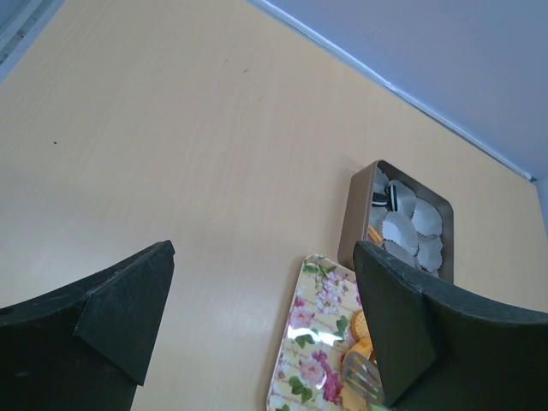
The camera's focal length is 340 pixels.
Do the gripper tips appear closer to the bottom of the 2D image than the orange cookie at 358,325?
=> No.
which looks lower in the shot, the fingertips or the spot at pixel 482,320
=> The spot at pixel 482,320.
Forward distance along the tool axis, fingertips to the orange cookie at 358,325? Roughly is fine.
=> 0.08m.
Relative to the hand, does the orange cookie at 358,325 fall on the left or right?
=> Right.
